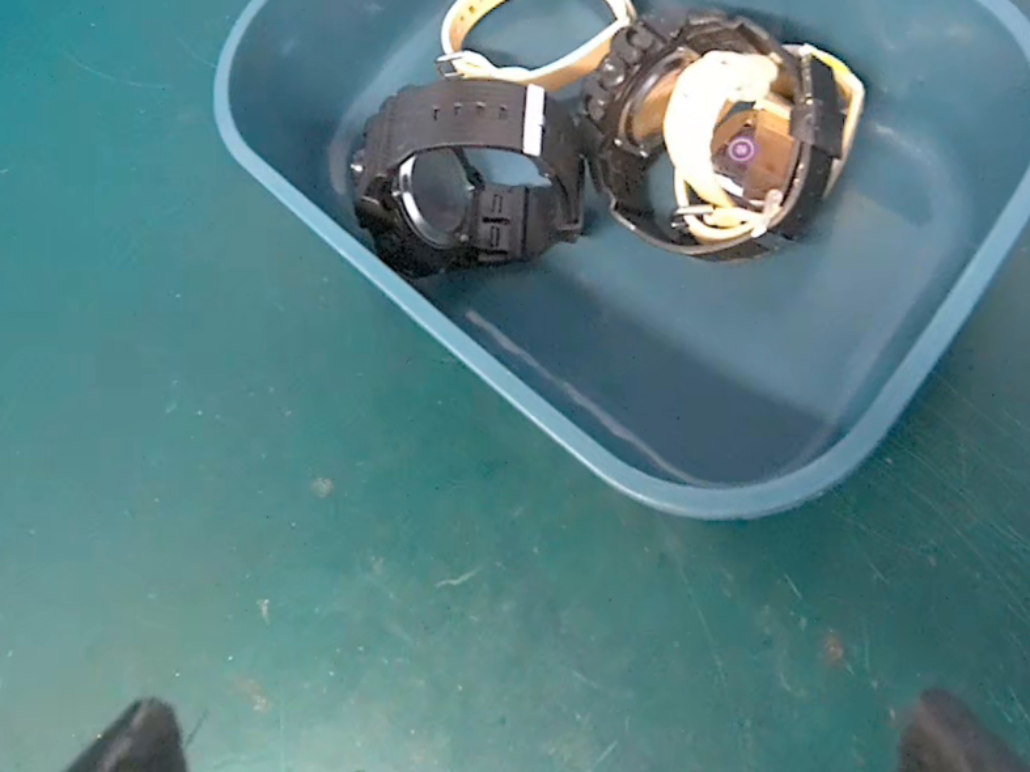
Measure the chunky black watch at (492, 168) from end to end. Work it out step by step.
Actual span ≈ 7.8 cm
Endpoints: (351, 189), (585, 155)
Apparent span = √((585 - 351)² + (189 - 155)²) = 236 px
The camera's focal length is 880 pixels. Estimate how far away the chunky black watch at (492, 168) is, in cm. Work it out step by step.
Depth = focal length × actual span / apparent span = 880 × 7.8 / 236 = 29.1 cm
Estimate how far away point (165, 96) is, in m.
0.41
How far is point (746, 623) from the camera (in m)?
0.25
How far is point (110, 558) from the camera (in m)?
0.31
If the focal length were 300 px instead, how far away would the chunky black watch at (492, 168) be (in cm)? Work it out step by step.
Depth = focal length × actual span / apparent span = 300 × 7.8 / 236 = 9.9 cm
